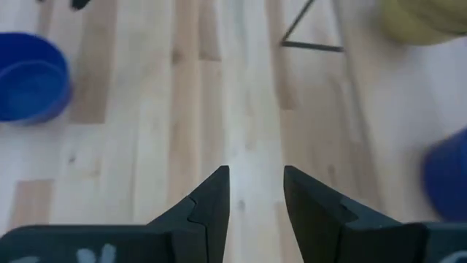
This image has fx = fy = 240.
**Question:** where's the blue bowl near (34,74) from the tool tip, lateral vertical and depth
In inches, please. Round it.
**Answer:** Your fingertips get to the blue bowl near (34,74) if you move the hand 11 inches left, 1 inch up and 9 inches forward.

